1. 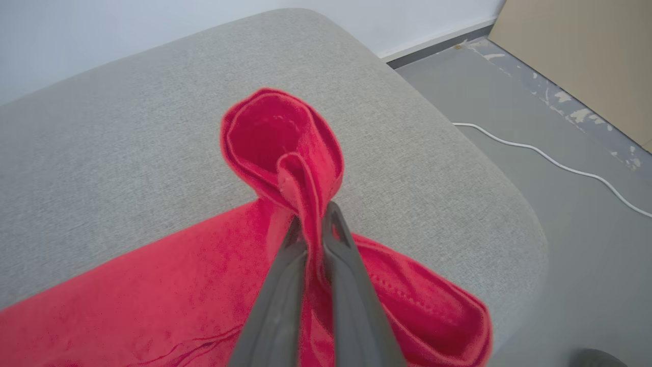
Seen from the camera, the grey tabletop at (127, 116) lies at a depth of two hundred forty-seven millimetres.
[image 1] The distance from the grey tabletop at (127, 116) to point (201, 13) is three hundred twenty-four millimetres.
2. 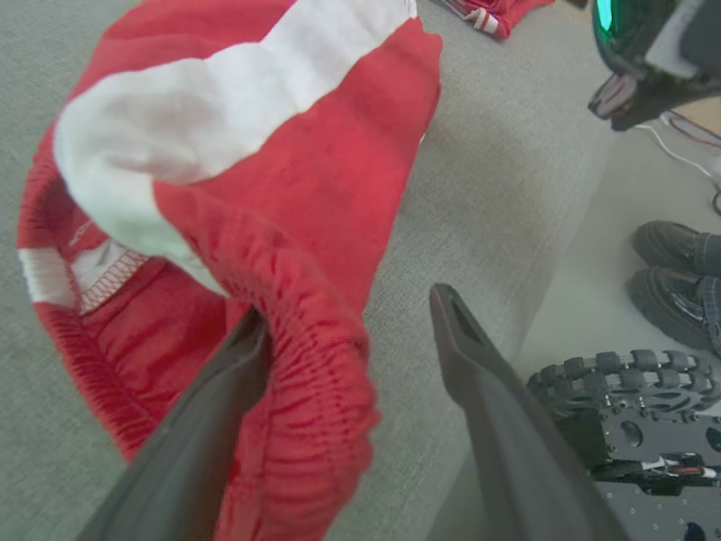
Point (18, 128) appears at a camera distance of one hundred fifty-six millimetres.
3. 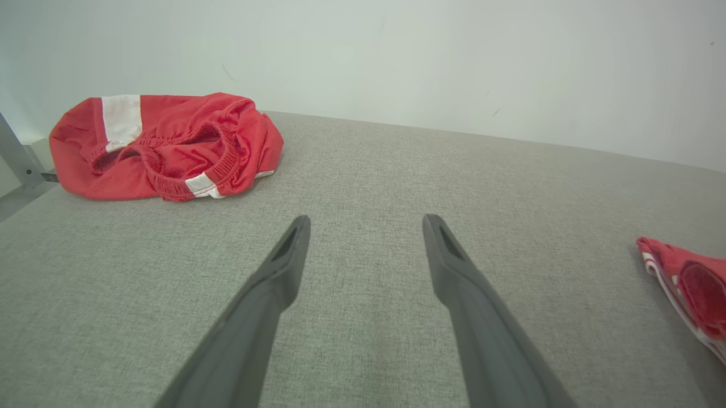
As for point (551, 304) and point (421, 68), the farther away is point (421, 68).
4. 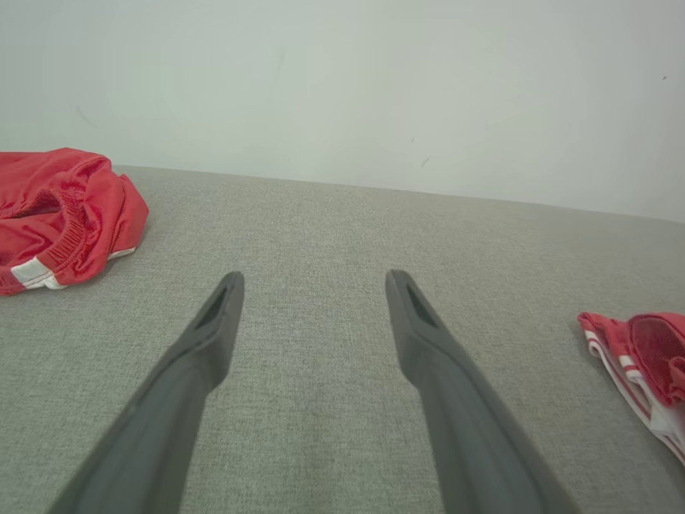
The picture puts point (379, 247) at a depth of three hundred sixteen millimetres.
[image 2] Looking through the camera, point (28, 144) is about one hundred fifty-two millimetres away.
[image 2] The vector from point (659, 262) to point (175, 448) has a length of eight hundred eighty-three millimetres.
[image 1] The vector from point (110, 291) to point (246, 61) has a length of two hundred seventy-one millimetres.
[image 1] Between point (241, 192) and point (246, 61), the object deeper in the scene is point (246, 61).
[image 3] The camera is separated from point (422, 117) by five hundred ninety-eight millimetres.
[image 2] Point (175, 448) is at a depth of sixty-one millimetres.
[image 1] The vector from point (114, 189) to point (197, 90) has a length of one hundred thirty-two millimetres.
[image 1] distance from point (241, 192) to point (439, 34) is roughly eight hundred sixty-eight millimetres
